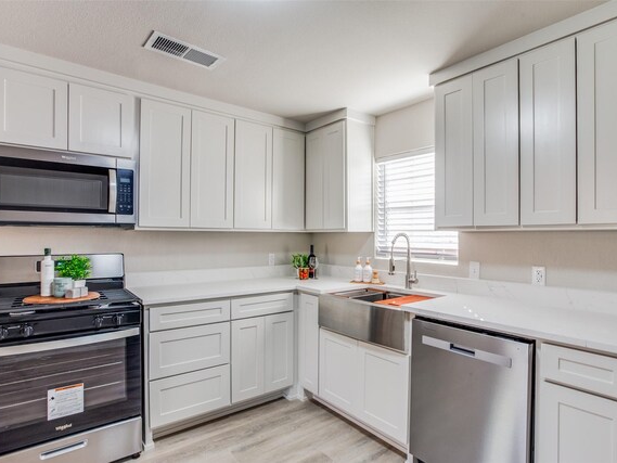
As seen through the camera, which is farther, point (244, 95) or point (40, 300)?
point (244, 95)

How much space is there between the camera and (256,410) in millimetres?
2722

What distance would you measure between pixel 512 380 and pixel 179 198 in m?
2.36

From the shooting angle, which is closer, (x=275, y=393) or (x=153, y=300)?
(x=153, y=300)

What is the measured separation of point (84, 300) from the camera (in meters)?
2.12

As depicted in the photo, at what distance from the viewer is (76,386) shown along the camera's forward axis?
1966 mm

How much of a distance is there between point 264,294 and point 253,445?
0.98m

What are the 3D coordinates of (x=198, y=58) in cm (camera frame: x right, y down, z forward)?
(-66, -105, 218)

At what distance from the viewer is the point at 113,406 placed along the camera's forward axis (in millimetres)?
2074

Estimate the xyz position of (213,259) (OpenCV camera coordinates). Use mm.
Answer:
(-840, 249, 3181)

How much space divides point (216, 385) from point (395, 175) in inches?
86.3

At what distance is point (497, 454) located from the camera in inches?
64.4

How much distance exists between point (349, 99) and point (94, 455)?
287cm

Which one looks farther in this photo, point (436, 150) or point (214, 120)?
point (214, 120)

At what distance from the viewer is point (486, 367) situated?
5.50 ft

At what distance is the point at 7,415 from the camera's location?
5.96 ft

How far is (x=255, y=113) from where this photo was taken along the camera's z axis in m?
3.12

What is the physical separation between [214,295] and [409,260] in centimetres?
143

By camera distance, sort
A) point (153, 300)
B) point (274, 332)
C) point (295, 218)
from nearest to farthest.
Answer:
point (153, 300) → point (274, 332) → point (295, 218)

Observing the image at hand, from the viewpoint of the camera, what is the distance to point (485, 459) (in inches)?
66.3

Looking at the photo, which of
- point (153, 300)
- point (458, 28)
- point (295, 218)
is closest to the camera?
point (458, 28)

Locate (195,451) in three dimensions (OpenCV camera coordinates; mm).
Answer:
(-688, 1345, 2205)

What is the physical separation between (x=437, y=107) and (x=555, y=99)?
0.70 meters
